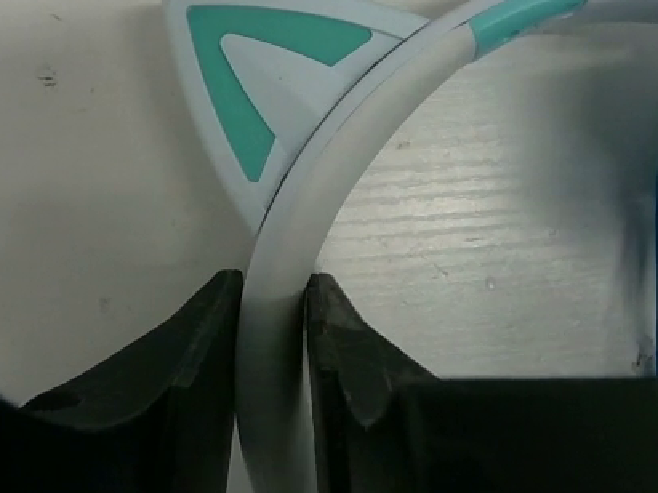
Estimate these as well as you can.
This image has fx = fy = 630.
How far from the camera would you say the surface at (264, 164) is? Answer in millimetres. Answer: 117mm
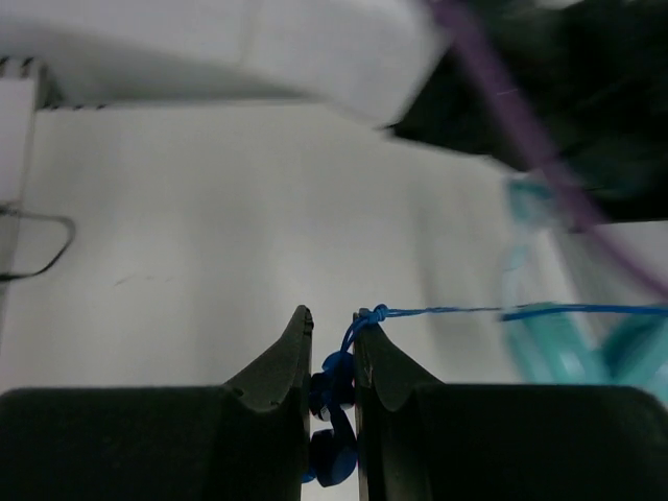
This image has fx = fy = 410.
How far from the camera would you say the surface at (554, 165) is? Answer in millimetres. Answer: 178mm
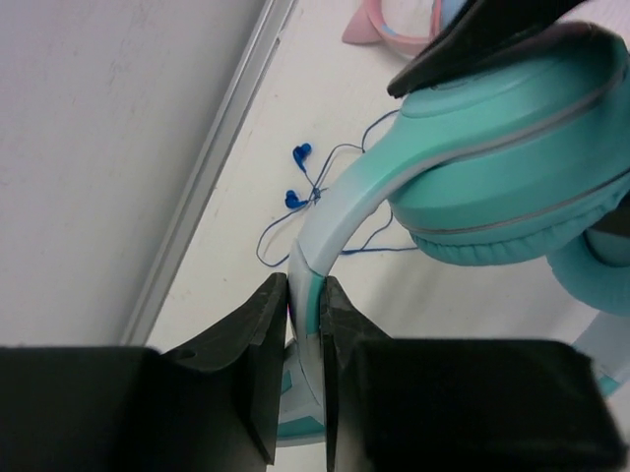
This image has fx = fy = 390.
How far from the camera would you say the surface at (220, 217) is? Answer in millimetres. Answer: 510mm
